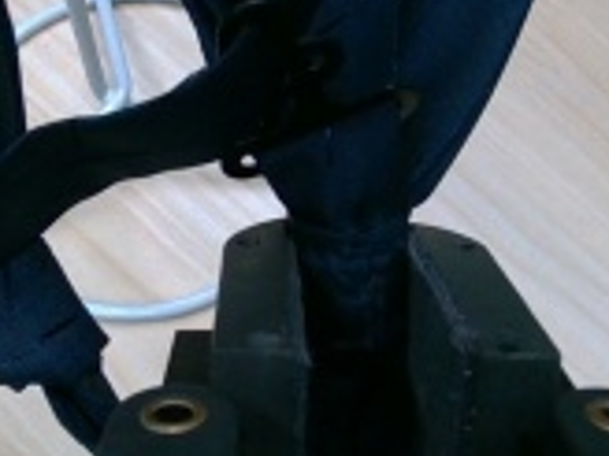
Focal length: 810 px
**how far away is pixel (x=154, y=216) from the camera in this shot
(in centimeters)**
28.7 centimeters.

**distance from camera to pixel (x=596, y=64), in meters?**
0.326 meters.

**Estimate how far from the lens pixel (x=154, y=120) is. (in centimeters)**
8.9 centimeters.

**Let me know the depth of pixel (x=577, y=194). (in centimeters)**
30.2 centimeters.

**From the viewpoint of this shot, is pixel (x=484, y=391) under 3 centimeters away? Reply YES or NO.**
NO.

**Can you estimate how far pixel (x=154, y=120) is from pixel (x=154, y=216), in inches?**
7.9 inches.

